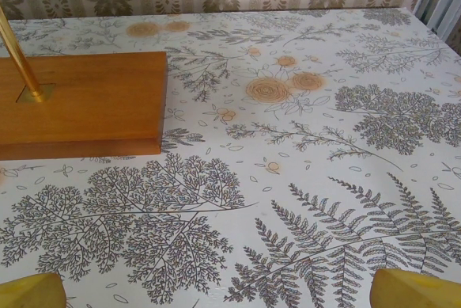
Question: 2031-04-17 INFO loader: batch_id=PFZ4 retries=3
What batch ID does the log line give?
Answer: The batch ID is PFZ4.

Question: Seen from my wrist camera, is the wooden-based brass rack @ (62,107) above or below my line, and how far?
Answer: up: 13 mm

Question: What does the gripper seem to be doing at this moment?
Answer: Hovering open over the table, holding nothing visible

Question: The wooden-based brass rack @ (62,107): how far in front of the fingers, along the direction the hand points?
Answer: approximately 172 mm

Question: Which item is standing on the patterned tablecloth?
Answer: A wooden base with a brass-coloured rod

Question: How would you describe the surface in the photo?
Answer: It is a white covering printed with dark ferns, leafy sprigs and orange flowers.

